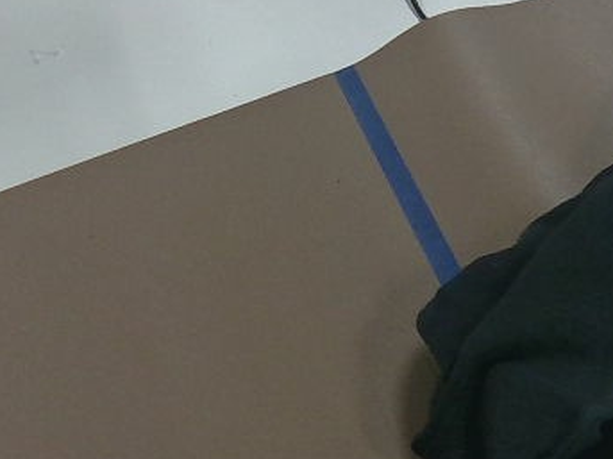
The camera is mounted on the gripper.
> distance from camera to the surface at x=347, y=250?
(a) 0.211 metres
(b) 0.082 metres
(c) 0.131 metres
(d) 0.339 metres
(d) 0.339 metres
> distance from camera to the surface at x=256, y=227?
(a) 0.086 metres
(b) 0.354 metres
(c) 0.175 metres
(b) 0.354 metres
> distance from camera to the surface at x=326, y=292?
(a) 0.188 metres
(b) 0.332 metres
(b) 0.332 metres
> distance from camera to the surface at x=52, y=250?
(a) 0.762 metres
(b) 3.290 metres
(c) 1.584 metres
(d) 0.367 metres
(d) 0.367 metres
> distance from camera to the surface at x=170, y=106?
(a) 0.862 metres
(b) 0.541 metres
(b) 0.541 metres
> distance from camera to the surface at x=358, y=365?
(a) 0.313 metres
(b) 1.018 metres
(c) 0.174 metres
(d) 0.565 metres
(a) 0.313 metres
